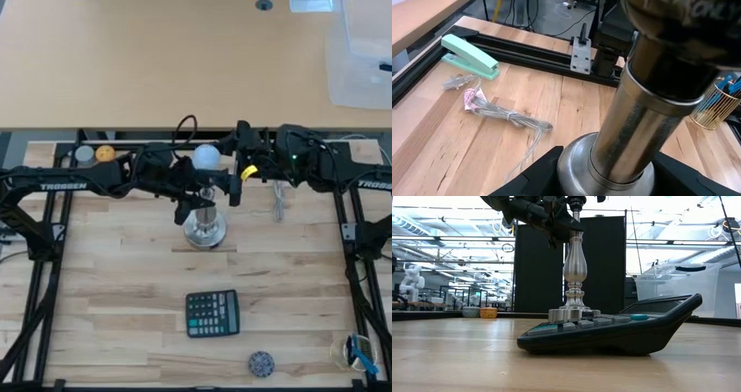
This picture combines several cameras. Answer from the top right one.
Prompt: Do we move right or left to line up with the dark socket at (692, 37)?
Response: right

